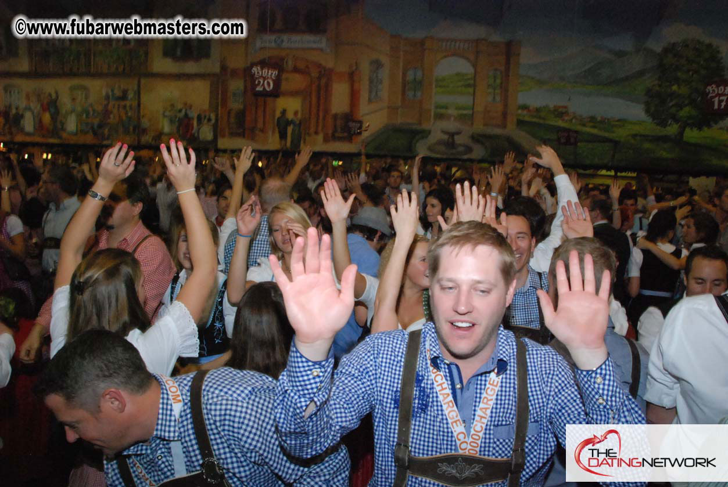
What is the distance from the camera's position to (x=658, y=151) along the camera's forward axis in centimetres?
1709

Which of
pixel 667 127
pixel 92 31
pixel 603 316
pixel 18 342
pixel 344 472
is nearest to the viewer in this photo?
pixel 603 316

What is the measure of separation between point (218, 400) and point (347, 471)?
0.55 metres

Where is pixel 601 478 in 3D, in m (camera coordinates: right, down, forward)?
(0.74, 0.74, 1.83)

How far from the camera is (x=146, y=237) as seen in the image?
12.7 ft

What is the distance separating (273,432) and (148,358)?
0.70 m

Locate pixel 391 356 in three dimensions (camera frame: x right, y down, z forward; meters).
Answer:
(0.09, 0.36, 1.87)

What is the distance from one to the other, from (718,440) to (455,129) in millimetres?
16453

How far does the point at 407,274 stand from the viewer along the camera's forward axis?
3.05m

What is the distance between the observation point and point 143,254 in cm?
373

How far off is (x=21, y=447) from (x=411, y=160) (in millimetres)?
14590

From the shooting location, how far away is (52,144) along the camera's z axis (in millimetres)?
20031

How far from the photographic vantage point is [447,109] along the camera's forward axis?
58.9ft

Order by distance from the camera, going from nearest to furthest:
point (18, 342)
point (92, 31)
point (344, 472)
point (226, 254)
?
point (344, 472) → point (18, 342) → point (226, 254) → point (92, 31)

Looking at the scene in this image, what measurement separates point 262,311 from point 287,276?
1003 mm

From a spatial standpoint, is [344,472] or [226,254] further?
[226,254]

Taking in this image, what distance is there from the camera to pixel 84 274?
7.85 ft

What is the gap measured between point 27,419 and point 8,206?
11.2 feet

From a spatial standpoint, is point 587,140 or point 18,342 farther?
point 587,140

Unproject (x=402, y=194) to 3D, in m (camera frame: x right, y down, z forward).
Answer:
(0.18, -0.22, 2.67)

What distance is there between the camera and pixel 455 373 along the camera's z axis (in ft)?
6.21

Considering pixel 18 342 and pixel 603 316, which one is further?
pixel 18 342

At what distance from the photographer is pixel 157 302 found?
12.1 ft
